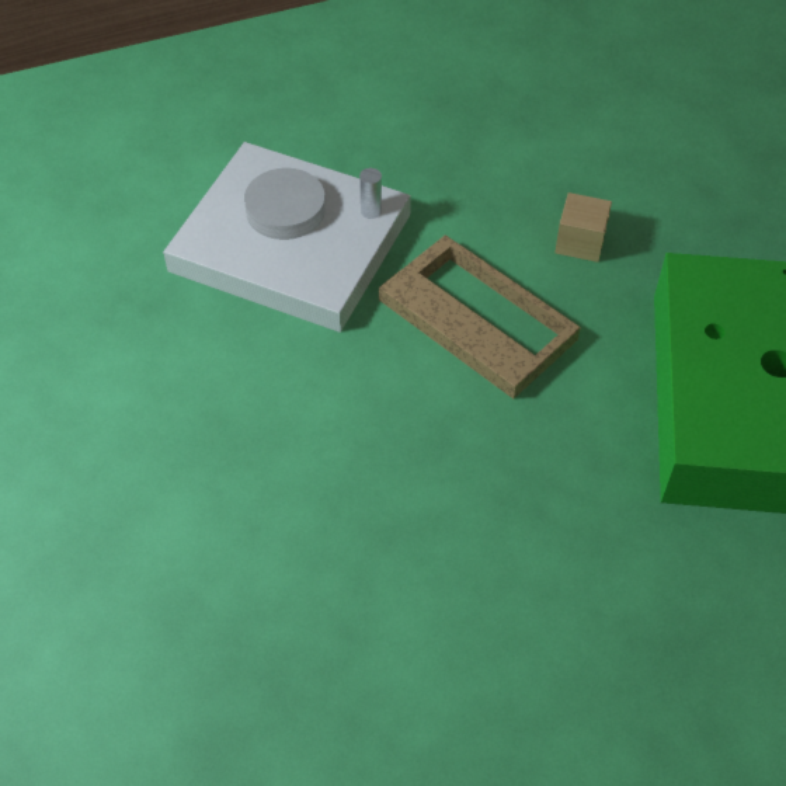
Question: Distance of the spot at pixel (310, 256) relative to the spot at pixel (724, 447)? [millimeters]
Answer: 274 millimetres

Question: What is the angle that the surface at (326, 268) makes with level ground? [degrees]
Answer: 0°

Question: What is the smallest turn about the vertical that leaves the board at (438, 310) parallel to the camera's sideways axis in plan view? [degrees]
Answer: 43°

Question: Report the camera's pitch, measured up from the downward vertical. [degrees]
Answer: 35°

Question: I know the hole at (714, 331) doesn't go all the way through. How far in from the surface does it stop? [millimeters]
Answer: 7 millimetres

